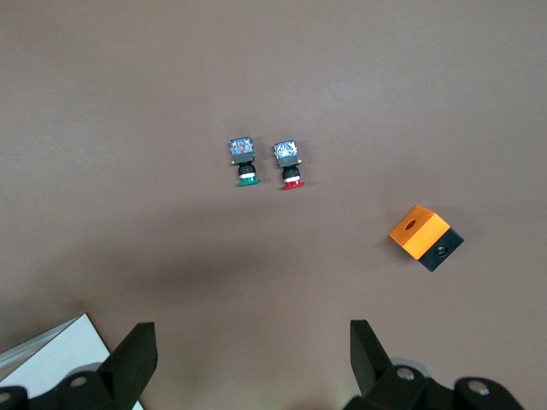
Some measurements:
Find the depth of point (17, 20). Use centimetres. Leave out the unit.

54.1

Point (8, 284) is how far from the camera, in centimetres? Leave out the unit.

63.2

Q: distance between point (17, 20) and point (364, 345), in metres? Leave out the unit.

0.716

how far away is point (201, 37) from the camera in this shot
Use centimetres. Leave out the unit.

53.4

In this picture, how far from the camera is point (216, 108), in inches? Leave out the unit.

21.9

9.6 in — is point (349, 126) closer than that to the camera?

no

